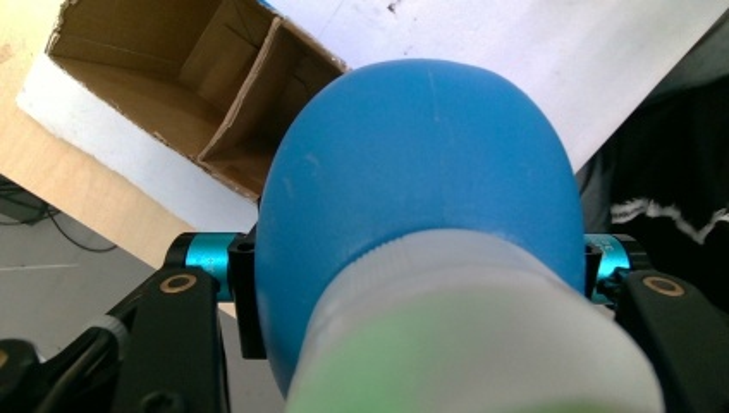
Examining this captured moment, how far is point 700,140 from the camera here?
0.433 metres

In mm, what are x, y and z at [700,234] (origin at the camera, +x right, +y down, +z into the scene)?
(386, 32, 426)

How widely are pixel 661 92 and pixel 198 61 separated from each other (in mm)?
562

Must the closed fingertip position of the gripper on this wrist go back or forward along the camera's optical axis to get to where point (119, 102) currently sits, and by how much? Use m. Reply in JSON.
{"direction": "forward", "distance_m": 0.108}

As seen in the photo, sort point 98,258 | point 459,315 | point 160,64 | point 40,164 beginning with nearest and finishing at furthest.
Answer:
point 459,315, point 160,64, point 40,164, point 98,258

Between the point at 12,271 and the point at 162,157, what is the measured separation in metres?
1.182

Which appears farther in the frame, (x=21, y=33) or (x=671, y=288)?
(x=21, y=33)

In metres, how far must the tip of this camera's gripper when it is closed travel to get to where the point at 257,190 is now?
0.150

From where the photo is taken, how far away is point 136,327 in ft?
0.236

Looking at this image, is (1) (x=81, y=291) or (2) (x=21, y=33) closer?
(2) (x=21, y=33)

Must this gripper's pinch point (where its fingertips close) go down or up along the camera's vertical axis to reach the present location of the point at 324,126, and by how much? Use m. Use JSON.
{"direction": "up", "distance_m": 0.027}

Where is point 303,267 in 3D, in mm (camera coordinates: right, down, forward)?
(-14, 14, 86)

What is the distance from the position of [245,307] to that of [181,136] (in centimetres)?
17.5

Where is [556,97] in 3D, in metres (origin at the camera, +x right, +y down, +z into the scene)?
(0.194, -0.111, 0.376)

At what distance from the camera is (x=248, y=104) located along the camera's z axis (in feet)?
0.764

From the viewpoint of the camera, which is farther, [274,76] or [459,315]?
[274,76]

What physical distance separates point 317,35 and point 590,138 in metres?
0.299

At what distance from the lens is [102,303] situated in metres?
1.177

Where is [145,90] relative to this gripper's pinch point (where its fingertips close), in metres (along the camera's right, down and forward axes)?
(-0.169, -0.092, 0.155)

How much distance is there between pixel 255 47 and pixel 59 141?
228mm

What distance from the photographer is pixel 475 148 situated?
3.35 inches

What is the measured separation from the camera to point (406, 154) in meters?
0.084

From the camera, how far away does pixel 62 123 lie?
37.5 centimetres

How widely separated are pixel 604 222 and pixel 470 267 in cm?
54.5

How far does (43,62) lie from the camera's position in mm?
360

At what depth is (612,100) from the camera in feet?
1.242

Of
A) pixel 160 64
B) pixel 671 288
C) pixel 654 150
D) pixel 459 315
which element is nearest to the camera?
pixel 459 315
